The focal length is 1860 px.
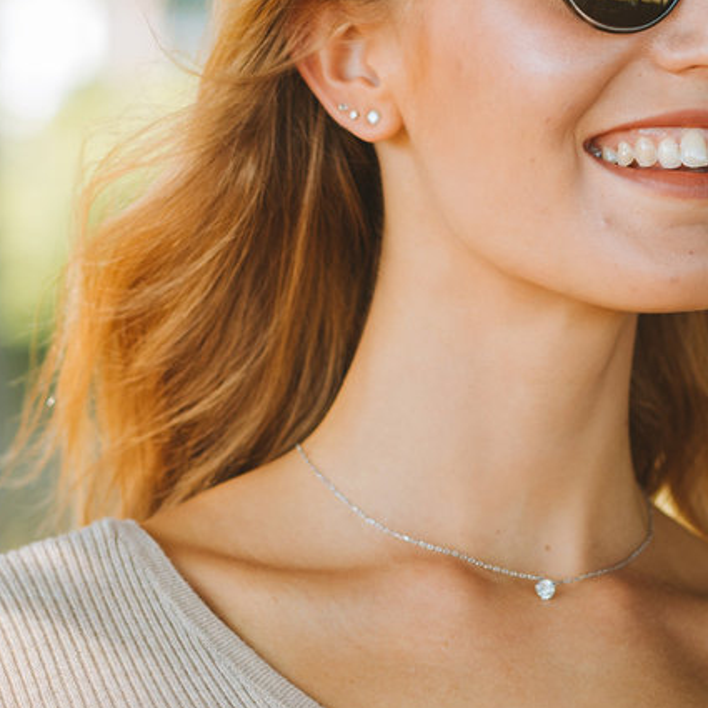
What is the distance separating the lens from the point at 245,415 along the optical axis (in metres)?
2.26

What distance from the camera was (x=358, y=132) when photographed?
6.60ft

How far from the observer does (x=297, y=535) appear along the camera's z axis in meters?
1.98

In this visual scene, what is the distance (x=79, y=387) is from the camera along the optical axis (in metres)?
2.36

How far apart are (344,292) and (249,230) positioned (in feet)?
0.46

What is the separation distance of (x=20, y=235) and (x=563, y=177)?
25.5 feet

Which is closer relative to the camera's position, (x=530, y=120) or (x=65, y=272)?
(x=530, y=120)

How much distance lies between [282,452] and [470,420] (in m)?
0.36

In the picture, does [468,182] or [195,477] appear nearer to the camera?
[468,182]

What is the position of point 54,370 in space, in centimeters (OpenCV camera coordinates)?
(-40, 2, 252)

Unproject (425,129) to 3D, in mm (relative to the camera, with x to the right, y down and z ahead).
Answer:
(74, -232, 1909)

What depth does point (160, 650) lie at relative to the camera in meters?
1.79

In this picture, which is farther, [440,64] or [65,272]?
[65,272]

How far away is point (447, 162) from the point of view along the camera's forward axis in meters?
1.87

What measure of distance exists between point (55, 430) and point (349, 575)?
0.64m

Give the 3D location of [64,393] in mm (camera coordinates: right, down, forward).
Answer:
(-366, 50, 2376)

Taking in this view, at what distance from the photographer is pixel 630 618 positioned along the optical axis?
6.59 ft

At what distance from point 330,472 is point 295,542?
10 centimetres

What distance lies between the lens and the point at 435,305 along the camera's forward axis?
199cm

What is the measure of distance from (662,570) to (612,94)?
620mm

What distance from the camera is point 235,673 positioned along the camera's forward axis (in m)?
1.78
